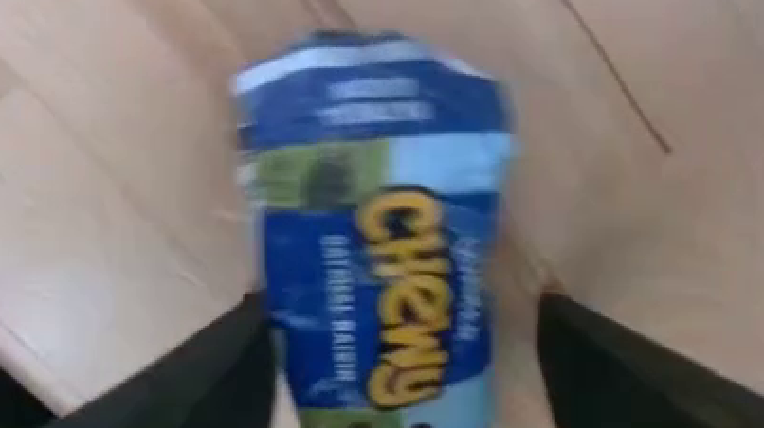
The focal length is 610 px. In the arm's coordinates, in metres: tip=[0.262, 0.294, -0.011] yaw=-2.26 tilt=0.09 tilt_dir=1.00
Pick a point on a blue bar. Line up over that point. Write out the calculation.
Blue bar: pixel (378, 256)
Going straight down, the gripper lands at: (409, 320)
Error right in the image ≈ -0.005 m
Error up in the image ≈ 0.023 m
Image right, in the arm's axes = (cos(yaw), sin(yaw)) = (cos(-2.26), sin(-2.26)) = (-0.636, -0.772)
Image up, in the arm's axes = (-sin(yaw), cos(yaw)) = (0.772, -0.636)
Move = error right * image right + error up * image up = -0.005 * (-0.636, -0.772) + 0.023 * (0.772, -0.636) = (0.021, -0.011) m
Goal = tip + move = (0.262, 0.294) + (0.021, -0.011) = (0.283, 0.283) m
Length of the move = sqrt(0.021^2 + (-0.011)^2) = 0.024 m
Lined up already (within 0.02 m)? 0.024 >= 0.02, so no
